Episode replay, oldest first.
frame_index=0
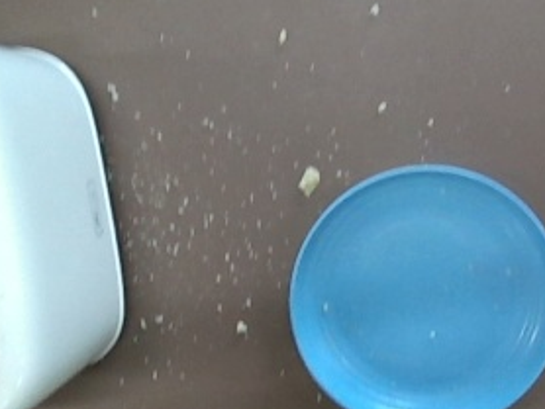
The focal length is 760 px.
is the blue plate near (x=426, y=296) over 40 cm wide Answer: No
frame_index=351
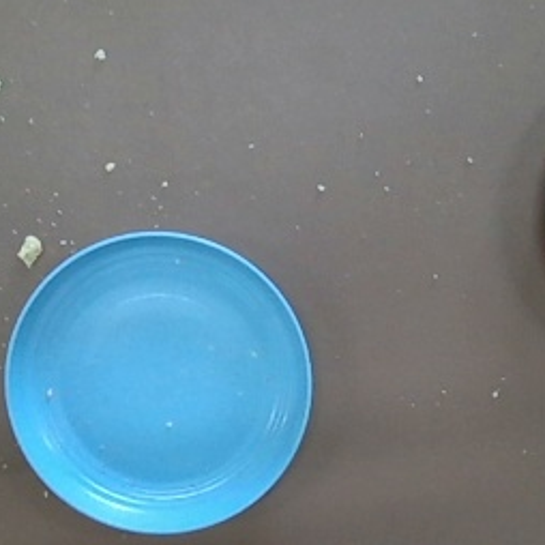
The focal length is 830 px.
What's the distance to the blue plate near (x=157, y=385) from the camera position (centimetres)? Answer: 55.7 cm
